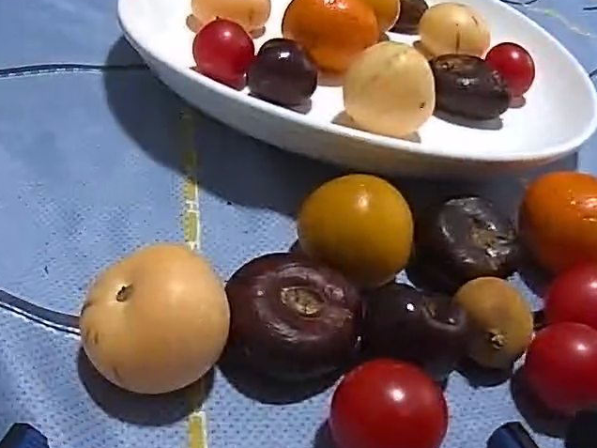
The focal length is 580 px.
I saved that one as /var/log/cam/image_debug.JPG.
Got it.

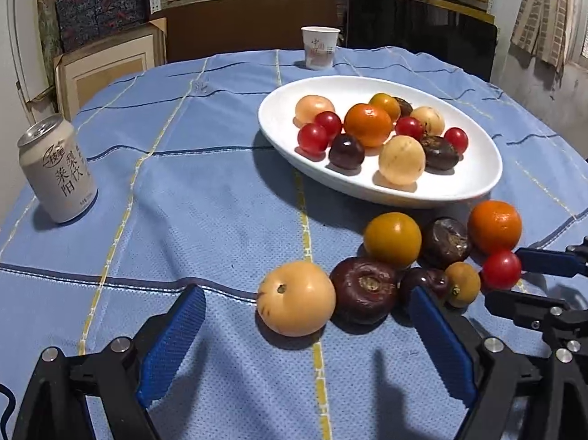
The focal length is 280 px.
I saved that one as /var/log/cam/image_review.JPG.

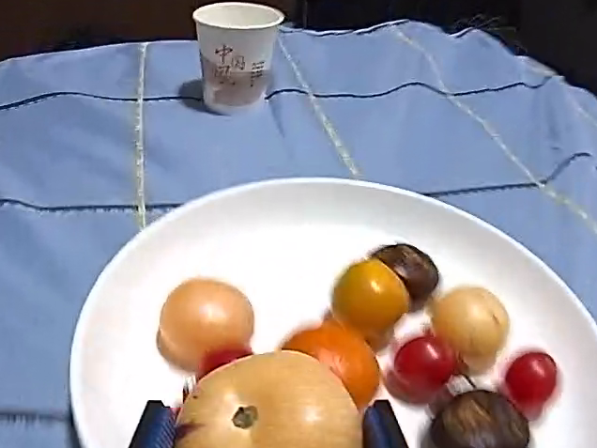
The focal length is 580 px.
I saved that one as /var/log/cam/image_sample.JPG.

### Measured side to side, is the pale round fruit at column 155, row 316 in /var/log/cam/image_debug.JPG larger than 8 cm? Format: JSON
{"estimate": false}

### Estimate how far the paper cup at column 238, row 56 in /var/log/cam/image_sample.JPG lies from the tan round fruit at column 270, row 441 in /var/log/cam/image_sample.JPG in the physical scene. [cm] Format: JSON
{"estimate_cm": 39.0}

